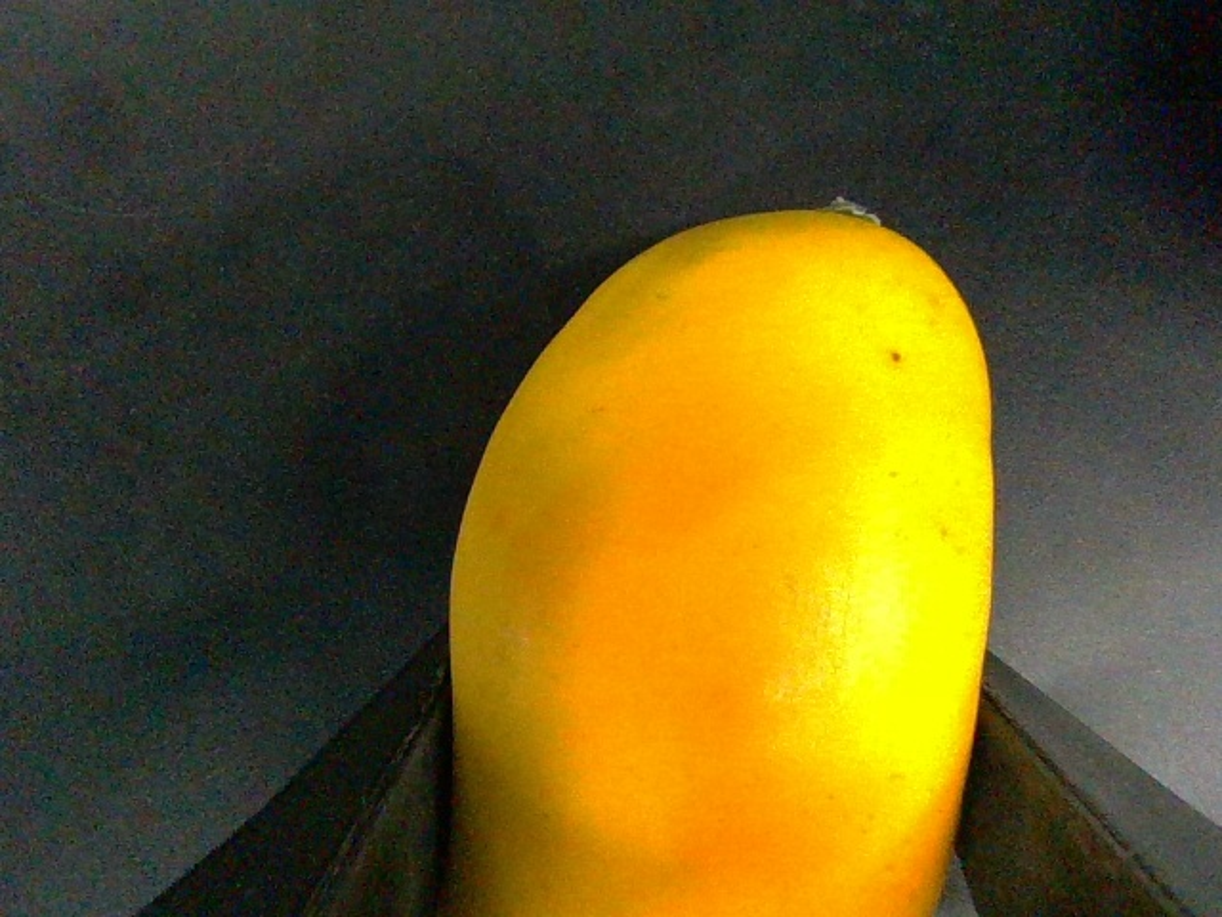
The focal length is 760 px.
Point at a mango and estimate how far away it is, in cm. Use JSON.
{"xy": [736, 595], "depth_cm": 6.6}
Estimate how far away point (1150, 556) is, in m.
0.115
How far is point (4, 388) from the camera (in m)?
0.135
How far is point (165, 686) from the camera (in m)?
0.127
